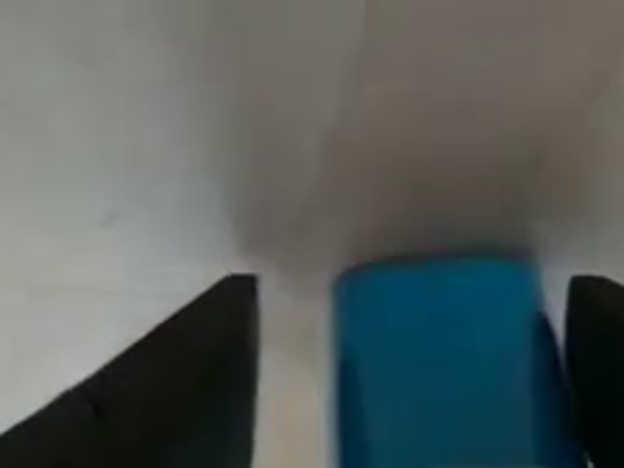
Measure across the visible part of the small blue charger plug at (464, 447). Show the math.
Real span ≈ 2.5 cm
Endpoints: (335, 447), (580, 447)
Apparent span = 580 - 335 = 245 px
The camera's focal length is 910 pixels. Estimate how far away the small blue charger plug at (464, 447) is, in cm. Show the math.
Distance = focal length × real span / apparent span = 910 × 2.5 / 245 = 9.3 cm
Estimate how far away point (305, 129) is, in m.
0.09
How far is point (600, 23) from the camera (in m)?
0.08
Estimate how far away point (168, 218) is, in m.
0.10
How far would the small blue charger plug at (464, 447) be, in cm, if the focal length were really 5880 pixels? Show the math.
Distance = focal length × real span / apparent span = 5880 × 2.5 / 245 = 60.0 cm
